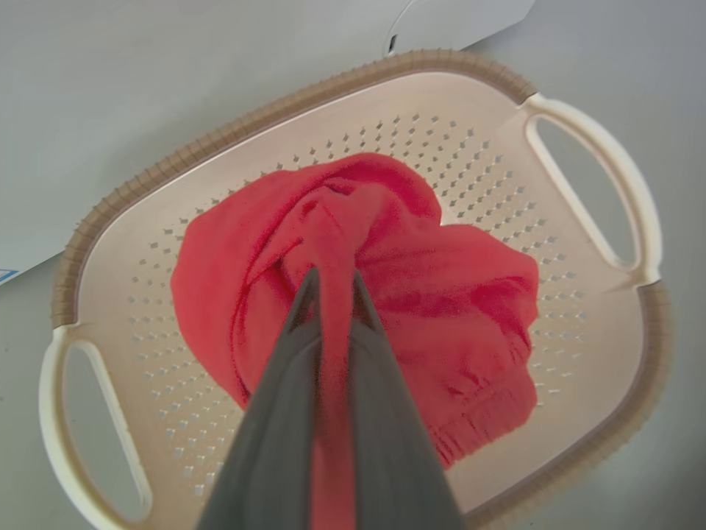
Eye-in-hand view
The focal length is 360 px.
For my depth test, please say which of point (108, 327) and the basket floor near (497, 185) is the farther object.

The basket floor near (497, 185).

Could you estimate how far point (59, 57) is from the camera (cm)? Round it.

About 16 cm.

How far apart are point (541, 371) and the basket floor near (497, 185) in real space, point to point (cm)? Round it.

About 14 cm.

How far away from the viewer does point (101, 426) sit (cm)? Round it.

About 33 cm.

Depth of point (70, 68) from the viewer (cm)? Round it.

About 17 cm.

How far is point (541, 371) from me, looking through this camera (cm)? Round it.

About 26 cm.

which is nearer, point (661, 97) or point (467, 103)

Point (467, 103).

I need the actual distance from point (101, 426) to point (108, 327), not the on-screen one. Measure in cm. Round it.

About 21 cm.

